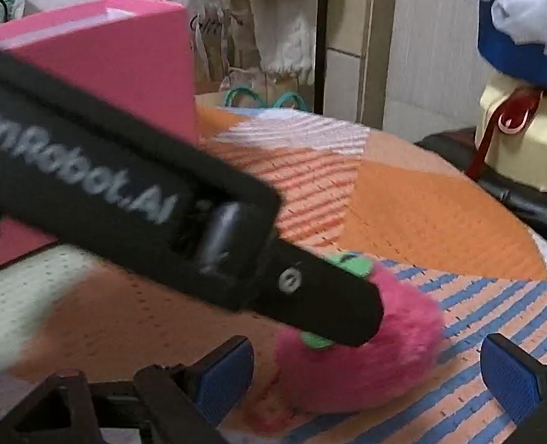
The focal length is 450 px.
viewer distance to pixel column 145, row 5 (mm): 286
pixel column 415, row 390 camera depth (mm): 159
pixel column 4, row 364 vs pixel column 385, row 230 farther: pixel column 385, row 230
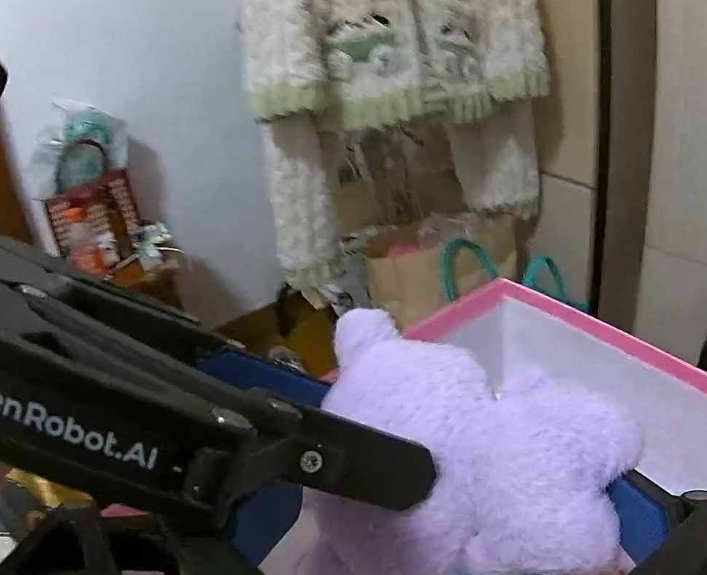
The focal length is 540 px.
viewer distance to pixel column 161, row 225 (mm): 1312
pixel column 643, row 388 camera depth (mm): 268
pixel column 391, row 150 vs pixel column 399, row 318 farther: pixel column 391, row 150
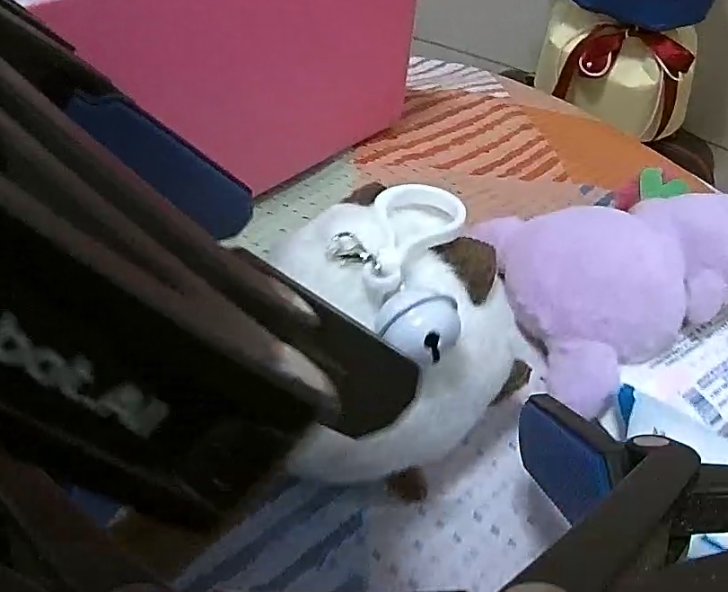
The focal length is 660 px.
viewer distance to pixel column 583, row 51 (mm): 700
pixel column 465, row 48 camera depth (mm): 1007
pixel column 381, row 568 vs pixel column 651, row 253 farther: pixel column 651, row 253
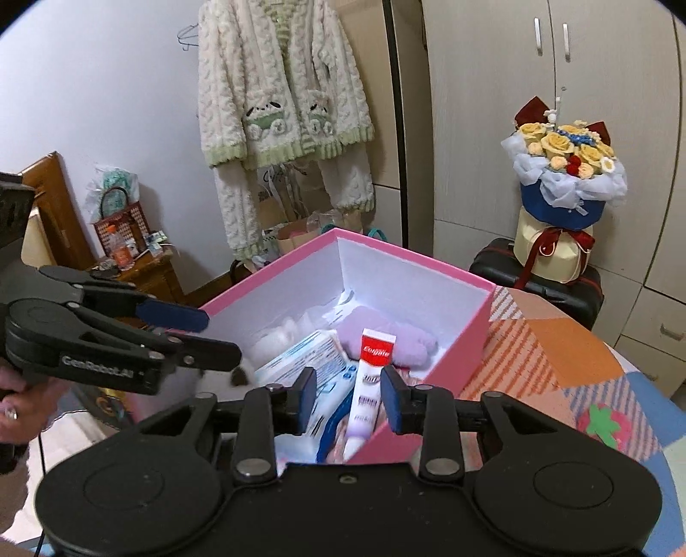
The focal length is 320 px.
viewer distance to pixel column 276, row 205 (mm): 1470
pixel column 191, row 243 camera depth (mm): 1437
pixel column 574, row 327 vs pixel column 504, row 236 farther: pixel column 504, row 236
